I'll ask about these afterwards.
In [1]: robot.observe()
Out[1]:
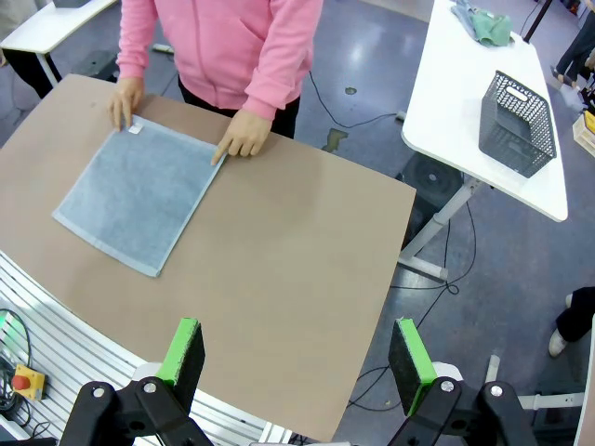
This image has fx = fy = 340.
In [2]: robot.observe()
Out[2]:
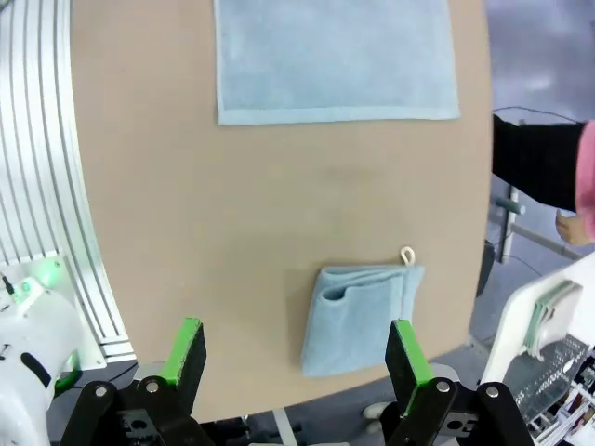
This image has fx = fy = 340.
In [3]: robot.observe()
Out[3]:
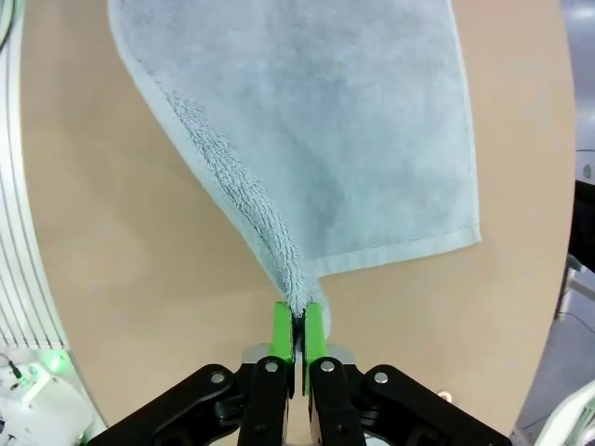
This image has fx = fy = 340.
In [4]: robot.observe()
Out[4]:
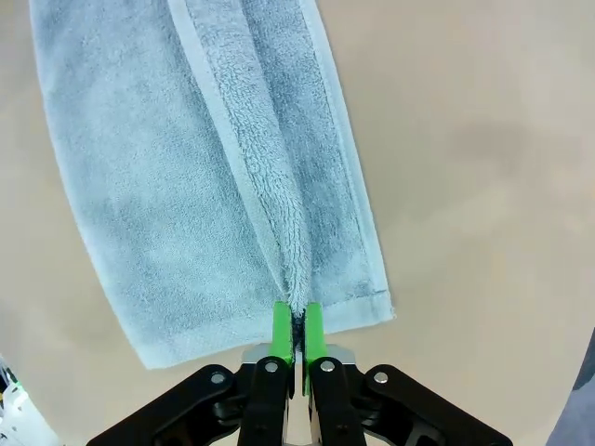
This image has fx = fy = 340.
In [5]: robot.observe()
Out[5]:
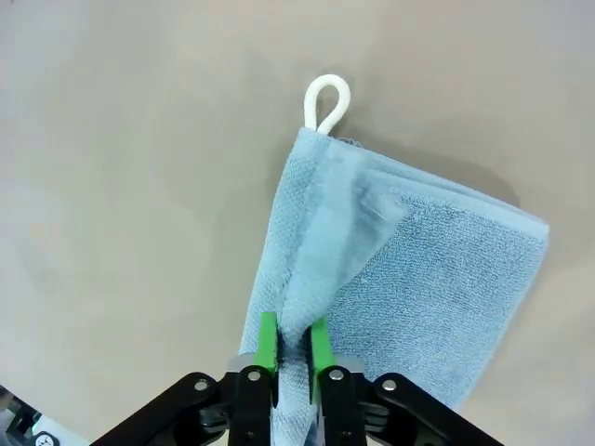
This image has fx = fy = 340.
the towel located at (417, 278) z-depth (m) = 0.181
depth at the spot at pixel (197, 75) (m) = 0.172
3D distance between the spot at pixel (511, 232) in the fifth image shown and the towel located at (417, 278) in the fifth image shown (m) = 0.061
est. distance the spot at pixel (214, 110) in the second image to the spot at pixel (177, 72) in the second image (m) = 0.062
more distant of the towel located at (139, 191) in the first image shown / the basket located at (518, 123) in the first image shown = basket
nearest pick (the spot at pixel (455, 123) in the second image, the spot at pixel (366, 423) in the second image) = spot at pixel (455, 123) in the second image
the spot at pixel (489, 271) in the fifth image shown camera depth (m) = 0.174
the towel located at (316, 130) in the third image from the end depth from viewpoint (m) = 0.263
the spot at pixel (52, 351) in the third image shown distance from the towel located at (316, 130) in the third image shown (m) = 0.539
